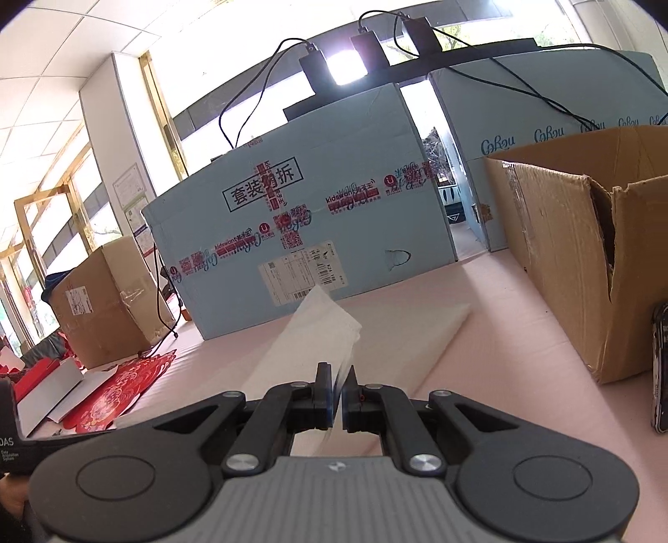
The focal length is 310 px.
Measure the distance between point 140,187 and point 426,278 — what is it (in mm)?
2119

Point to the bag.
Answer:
(316, 334)

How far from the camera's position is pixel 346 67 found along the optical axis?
2.78 metres

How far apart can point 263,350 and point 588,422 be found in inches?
15.10

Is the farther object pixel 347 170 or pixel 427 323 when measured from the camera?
pixel 347 170

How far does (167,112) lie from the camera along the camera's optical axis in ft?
6.41

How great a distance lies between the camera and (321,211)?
44.1 centimetres

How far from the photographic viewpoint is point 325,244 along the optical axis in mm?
459

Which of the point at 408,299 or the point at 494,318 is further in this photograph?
the point at 408,299

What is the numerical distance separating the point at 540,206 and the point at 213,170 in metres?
0.45

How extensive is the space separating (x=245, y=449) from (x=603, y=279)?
17.9 centimetres

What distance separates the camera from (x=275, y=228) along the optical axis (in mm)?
462

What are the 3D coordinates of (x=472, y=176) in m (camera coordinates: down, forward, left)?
(-0.169, 0.384, -0.193)

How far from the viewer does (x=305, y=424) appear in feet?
0.32

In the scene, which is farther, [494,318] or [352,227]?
[352,227]

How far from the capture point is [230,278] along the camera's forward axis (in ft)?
1.65

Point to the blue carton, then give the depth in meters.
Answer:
(300, 251), 0.470 meters

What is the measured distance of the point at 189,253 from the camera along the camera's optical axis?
497 mm

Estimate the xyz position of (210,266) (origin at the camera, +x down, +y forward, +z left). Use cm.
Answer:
(-5.2, 50.1, 21.1)
